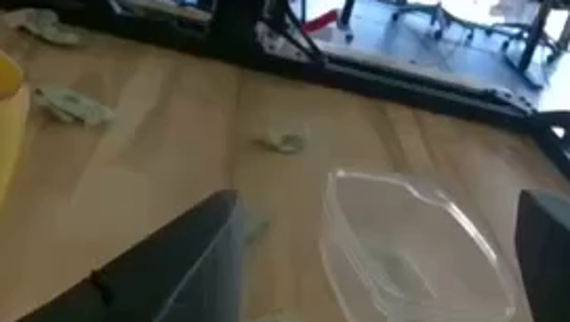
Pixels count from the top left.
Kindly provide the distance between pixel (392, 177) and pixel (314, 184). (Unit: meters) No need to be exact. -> 0.08 meters
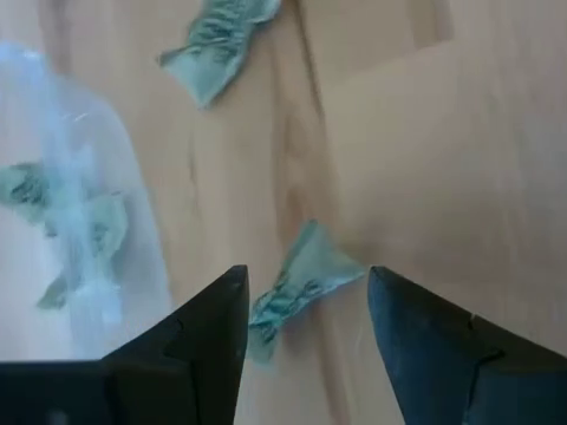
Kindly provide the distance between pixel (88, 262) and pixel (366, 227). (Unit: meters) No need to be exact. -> 0.12 meters
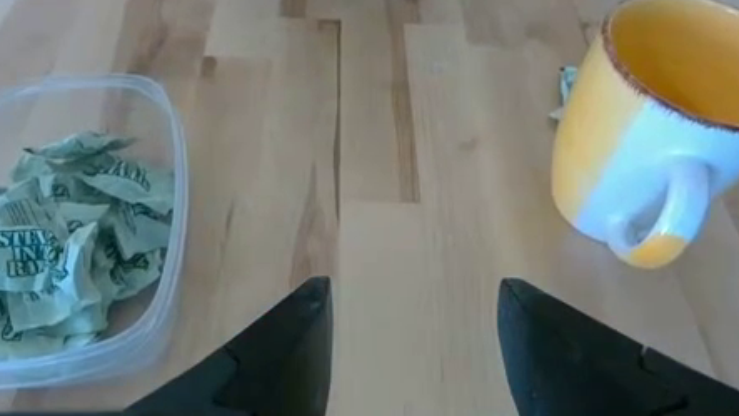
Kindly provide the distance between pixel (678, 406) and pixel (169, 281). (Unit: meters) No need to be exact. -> 0.19 meters
